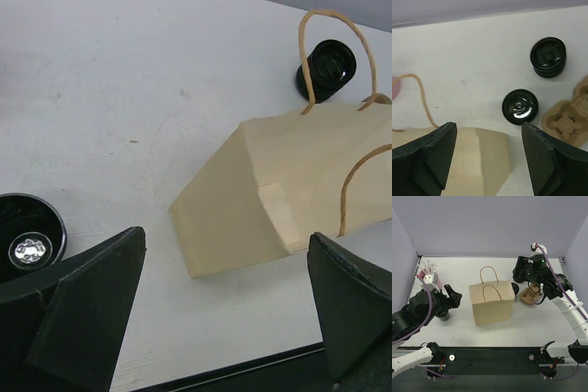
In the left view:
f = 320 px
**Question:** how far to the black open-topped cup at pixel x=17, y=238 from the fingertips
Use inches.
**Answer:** ~13.5 inches

